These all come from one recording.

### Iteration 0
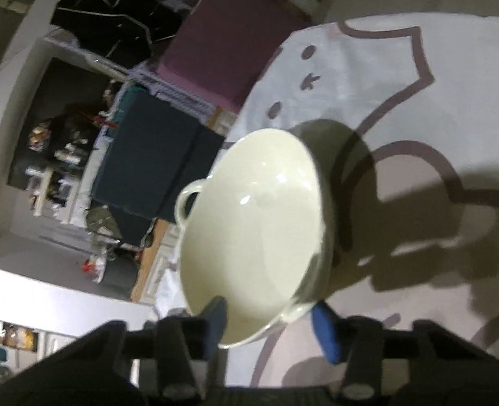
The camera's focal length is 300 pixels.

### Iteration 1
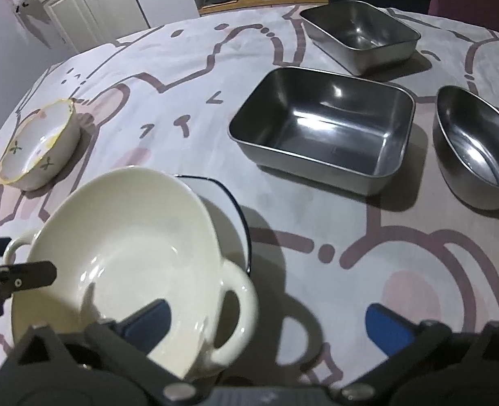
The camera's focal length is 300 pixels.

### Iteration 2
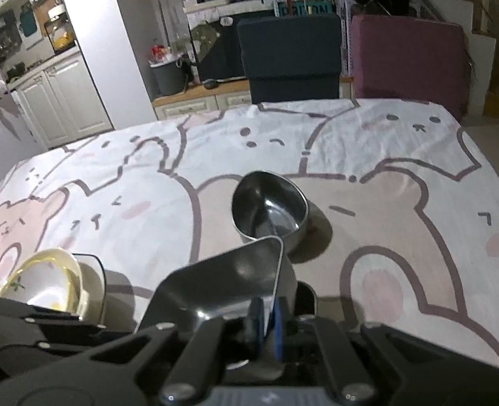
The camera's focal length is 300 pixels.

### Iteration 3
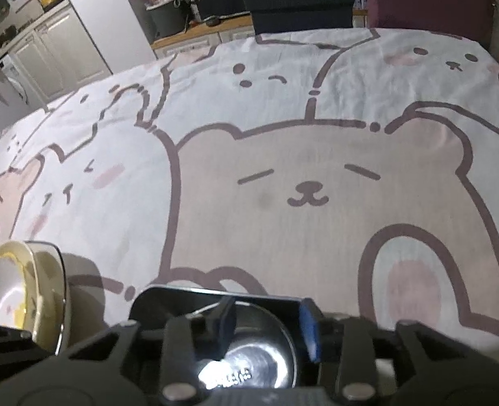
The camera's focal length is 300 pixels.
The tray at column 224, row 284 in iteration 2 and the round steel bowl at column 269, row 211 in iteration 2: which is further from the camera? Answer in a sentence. Of the tray at column 224, row 284 in iteration 2 and the round steel bowl at column 269, row 211 in iteration 2, the one sitting further away is the round steel bowl.
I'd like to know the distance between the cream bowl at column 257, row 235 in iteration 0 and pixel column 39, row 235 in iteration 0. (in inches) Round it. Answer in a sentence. A string stretched from the cream bowl at column 257, row 235 in iteration 0 to pixel column 39, row 235 in iteration 0 would measure 95 inches.
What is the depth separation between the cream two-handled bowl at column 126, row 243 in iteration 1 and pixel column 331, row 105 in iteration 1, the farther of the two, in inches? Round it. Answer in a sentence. The distance from the camera to pixel column 331, row 105 in iteration 1 exceeds that to the cream two-handled bowl at column 126, row 243 in iteration 1 by 2 inches.
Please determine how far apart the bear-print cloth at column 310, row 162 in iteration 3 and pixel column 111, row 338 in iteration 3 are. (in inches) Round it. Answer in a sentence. The segment joining the bear-print cloth at column 310, row 162 in iteration 3 and pixel column 111, row 338 in iteration 3 has a length of 10 inches.
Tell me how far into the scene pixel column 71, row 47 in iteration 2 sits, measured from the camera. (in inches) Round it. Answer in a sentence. The distance between the lens and pixel column 71, row 47 in iteration 2 is 74 inches.
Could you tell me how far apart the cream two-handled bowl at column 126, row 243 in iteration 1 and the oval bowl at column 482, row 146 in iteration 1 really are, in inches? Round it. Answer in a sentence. A straight line from the cream two-handled bowl at column 126, row 243 in iteration 1 to the oval bowl at column 482, row 146 in iteration 1 would be 13 inches long.
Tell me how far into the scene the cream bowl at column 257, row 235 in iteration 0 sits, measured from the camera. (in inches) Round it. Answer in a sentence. Seen from the camera, the cream bowl at column 257, row 235 in iteration 0 lies at a depth of 10 inches.
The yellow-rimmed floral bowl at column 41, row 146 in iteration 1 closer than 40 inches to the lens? yes
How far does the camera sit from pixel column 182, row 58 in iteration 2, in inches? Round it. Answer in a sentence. Relative to the camera, pixel column 182, row 58 in iteration 2 sits at a depth of 82 inches.
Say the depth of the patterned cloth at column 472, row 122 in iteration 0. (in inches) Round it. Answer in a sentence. The range from the camera to the patterned cloth at column 472, row 122 in iteration 0 is 6 inches.
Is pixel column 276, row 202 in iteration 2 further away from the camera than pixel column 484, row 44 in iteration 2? no
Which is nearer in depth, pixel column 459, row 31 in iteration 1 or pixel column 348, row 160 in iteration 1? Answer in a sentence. Looking at pixel column 459, row 31 in iteration 1 and pixel column 348, row 160 in iteration 1, what sits nearer the lens is pixel column 348, row 160 in iteration 1.
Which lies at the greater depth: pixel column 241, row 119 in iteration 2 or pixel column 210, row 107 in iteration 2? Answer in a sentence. Between pixel column 241, row 119 in iteration 2 and pixel column 210, row 107 in iteration 2, the more distant from the lens is pixel column 210, row 107 in iteration 2.
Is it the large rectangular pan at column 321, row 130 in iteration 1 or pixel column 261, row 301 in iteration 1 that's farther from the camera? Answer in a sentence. Seen from the camera, of the large rectangular pan at column 321, row 130 in iteration 1 and pixel column 261, row 301 in iteration 1 the further one is the large rectangular pan at column 321, row 130 in iteration 1.
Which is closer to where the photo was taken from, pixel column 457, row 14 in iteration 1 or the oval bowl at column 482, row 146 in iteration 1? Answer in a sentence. Weighing pixel column 457, row 14 in iteration 1 against the oval bowl at column 482, row 146 in iteration 1 for camera distance, the nearer is the oval bowl at column 482, row 146 in iteration 1.
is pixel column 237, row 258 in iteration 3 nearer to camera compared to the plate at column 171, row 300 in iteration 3 no
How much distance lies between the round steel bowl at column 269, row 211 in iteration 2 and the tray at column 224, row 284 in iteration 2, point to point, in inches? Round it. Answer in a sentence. The vector from the round steel bowl at column 269, row 211 in iteration 2 to the tray at column 224, row 284 in iteration 2 has a length of 7 inches.
